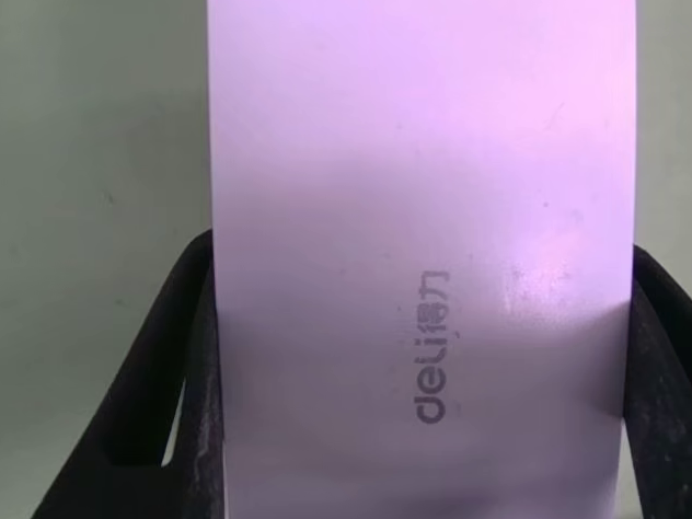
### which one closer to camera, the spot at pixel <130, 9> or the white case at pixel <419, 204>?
Looks like the white case at pixel <419, 204>.

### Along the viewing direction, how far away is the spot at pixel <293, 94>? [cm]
Maybe 10.9 cm.

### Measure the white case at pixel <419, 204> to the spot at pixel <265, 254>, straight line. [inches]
It's about 1.0 in.

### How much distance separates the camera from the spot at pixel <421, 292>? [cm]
The camera is 11.2 cm from the spot at pixel <421, 292>.

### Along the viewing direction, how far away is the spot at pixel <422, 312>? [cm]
Maybe 11.2 cm.

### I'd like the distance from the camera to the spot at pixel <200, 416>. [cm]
The depth is 9.5 cm.

